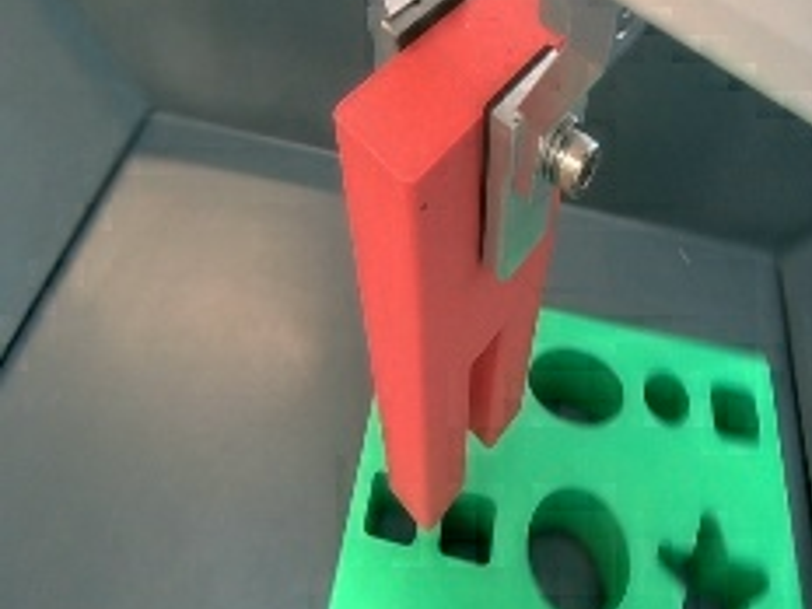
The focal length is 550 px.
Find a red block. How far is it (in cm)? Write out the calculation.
Location: (449, 341)
Endpoints: (432, 523), (450, 16)
Size in the image = √((450 - 432)² + (523 - 16)²) = 507 px
True size ≈ 15.2 cm
Distance = focal length × true size / size in the image = 550 × 15.2 / 507 = 16.5 cm
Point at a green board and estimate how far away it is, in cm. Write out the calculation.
Location: (610, 582)
Endpoints: (344, 537), (789, 537)
Size in the image = 789 - 344 = 445 px
True size ≈ 23.1 cm
Distance = focal length × true size / size in the image = 550 × 23.1 / 445 = 28.6 cm
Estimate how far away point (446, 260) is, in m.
0.13
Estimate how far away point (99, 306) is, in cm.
39.1
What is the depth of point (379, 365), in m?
0.16
